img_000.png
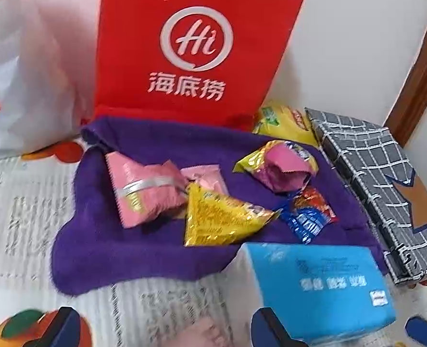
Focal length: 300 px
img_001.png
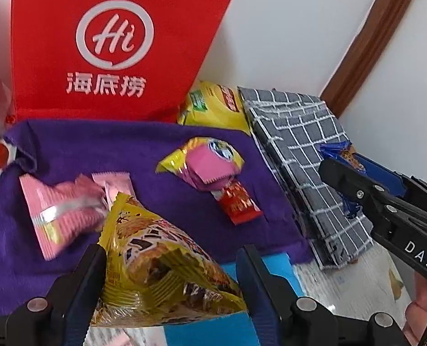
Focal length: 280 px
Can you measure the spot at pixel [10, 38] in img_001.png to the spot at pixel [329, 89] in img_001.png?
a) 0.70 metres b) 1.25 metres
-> a)
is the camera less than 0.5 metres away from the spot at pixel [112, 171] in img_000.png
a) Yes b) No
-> a)
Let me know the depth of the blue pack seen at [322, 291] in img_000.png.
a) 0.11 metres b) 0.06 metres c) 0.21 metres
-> c)
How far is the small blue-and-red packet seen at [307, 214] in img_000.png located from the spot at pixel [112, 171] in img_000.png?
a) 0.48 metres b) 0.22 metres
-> b)
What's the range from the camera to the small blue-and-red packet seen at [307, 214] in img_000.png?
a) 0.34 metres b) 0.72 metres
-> a)
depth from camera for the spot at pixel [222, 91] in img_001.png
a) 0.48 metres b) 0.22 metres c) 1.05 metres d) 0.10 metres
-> a)
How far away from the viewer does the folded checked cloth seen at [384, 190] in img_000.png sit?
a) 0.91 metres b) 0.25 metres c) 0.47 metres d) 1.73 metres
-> c)
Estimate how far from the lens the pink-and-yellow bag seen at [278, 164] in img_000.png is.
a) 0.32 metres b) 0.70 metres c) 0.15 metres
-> a)
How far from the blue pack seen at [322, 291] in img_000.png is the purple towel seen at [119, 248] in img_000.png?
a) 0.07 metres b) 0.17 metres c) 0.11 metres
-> b)
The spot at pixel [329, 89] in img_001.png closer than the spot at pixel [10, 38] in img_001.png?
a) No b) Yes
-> a)
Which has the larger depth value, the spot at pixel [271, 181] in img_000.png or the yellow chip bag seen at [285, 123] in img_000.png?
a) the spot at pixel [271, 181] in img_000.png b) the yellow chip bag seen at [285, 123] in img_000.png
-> b)
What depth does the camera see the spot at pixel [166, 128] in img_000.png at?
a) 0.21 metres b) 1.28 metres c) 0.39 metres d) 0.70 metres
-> c)
